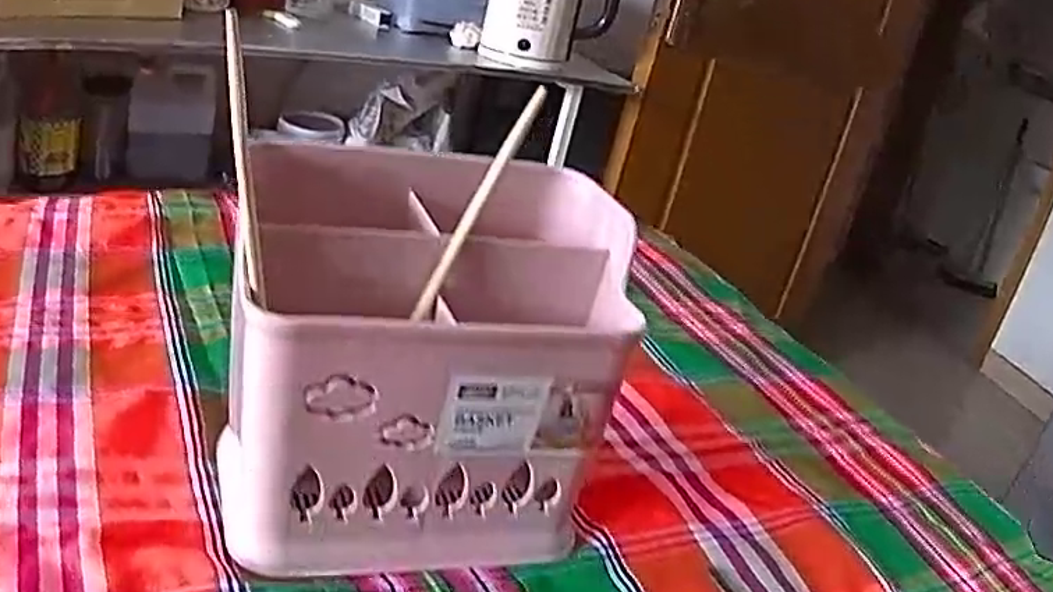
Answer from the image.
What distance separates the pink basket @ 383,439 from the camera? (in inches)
About 12 inches
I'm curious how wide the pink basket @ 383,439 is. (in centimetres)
About 14 centimetres
